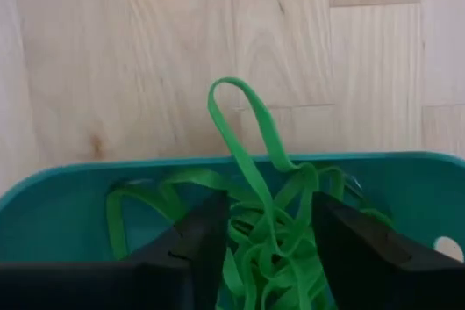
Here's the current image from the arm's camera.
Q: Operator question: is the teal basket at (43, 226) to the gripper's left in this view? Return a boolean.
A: true
